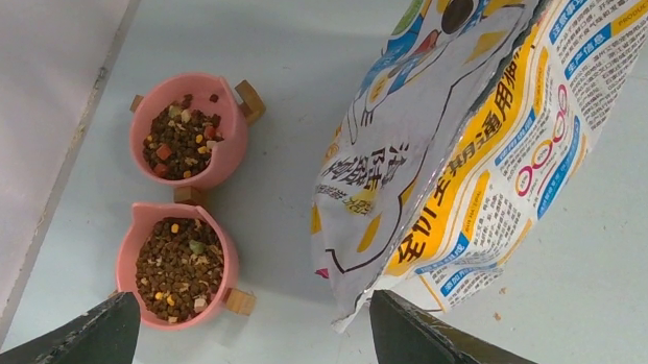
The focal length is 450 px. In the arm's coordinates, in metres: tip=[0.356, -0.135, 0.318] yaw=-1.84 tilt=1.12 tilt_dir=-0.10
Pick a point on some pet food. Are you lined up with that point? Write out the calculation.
Pet food: at (177, 267)
Where the gripper would land if lowered vertically: (360, 330)
Offset right in the picture ≈ -0.177 m
Offset up in the picture ≈ 0.065 m
Picture right, in the arm's axes = (cos(yaw), sin(yaw)) = (cos(-1.84), sin(-1.84)) = (-0.266, -0.964)
Picture up, in the arm's axes = (-sin(yaw), cos(yaw)) = (0.964, -0.266)
Move = offset right × picture right + offset up × picture up = -0.177 × (-0.266, -0.964) + 0.065 × (0.964, -0.266) = (0.110, 0.153) m
New position = tip + move = (0.356, -0.135) + (0.110, 0.153) = (0.466, 0.018) m
Distance to move = √(0.110² + 0.153²) = 0.188 m
Lined up (within 0.02 m)? 0.188 ≥ 0.02, so no
